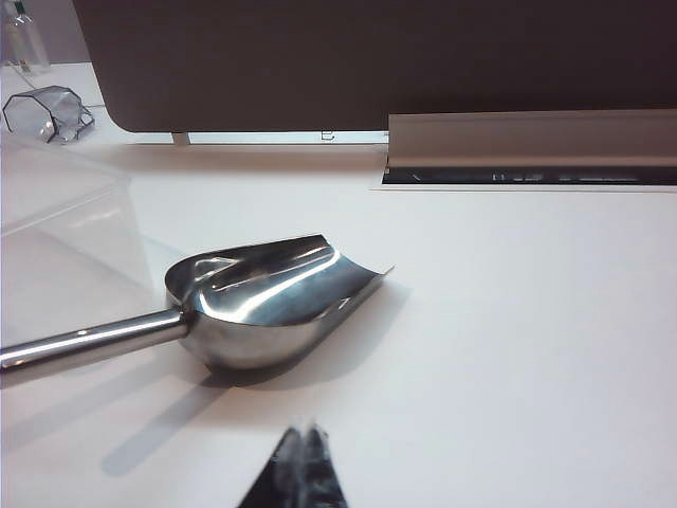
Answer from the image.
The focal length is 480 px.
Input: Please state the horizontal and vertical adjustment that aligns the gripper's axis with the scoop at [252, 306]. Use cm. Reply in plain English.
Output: Move the gripper 6.3 cm left and 13.7 cm down.
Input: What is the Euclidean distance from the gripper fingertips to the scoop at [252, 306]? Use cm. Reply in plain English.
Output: roughly 26.4 cm
